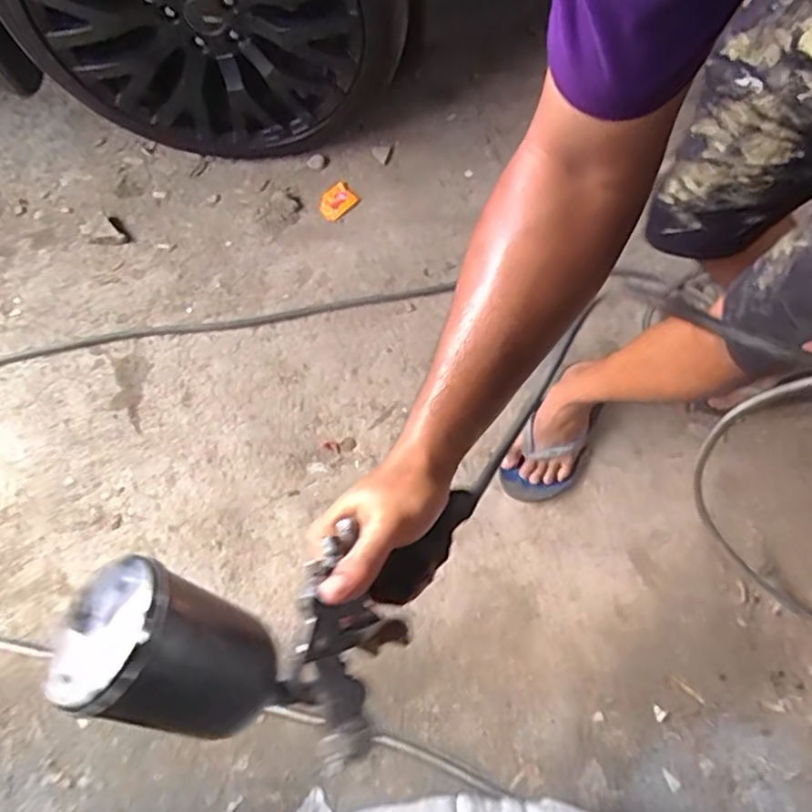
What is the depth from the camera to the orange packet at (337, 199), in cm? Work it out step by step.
Edge pixels: (321, 214), (351, 189)
Real size parallel to the image plane ≈ 8.3 cm
Apparent size = √((351 - 321)² + (214 - 189)²) = 39 px
Focal length ≈ 610 px
Distance = focal length × real size / apparent size = 610 × 8.3 / 39 = 129.8 cm
